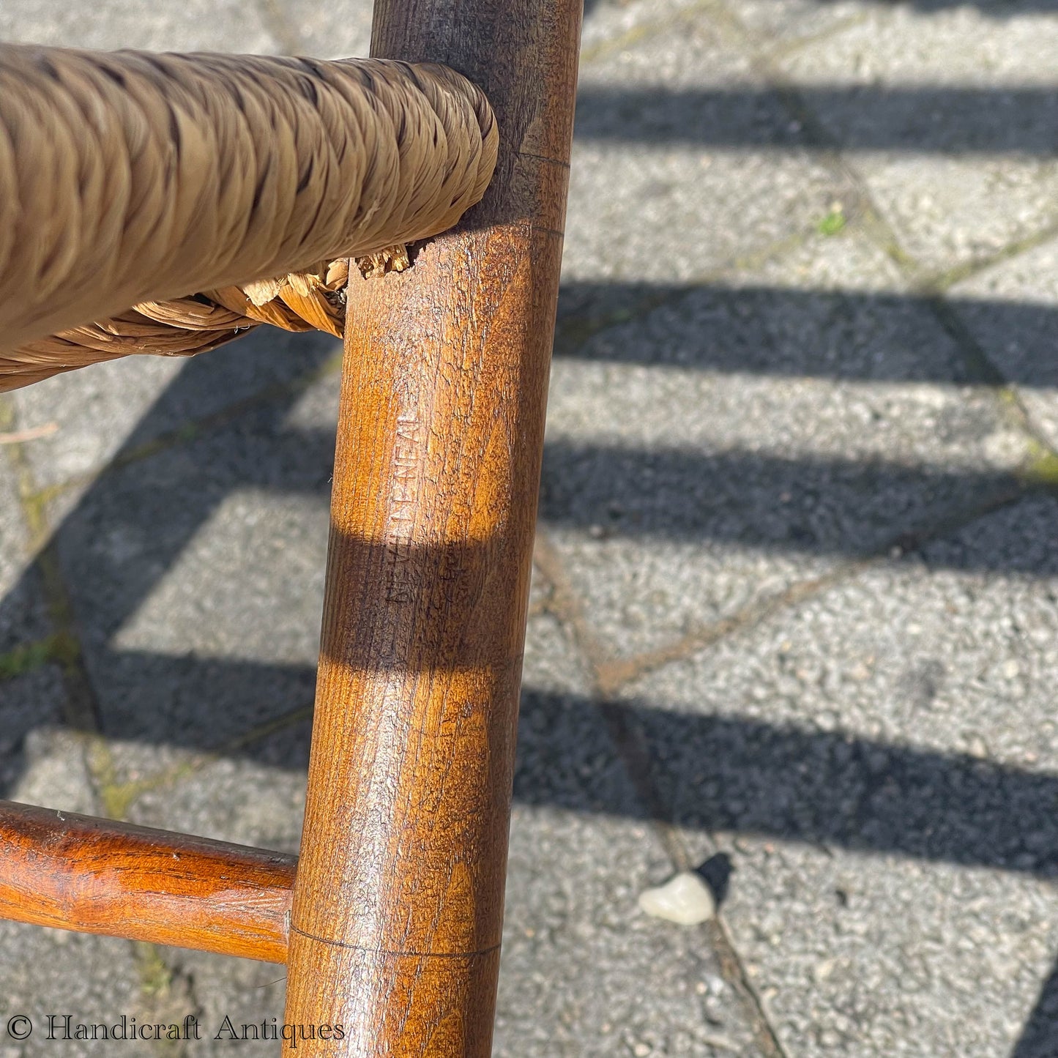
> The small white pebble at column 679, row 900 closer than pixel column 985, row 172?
Yes.
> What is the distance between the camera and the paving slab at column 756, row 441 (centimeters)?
About 44.4 centimeters.
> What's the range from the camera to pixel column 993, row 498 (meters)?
Somewhere near 0.423 meters.
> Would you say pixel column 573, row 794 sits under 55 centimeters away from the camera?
Yes.
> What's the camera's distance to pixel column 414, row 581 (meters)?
The depth is 0.243 meters.
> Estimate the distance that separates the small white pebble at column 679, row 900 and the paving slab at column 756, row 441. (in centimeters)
About 12.9 centimeters.
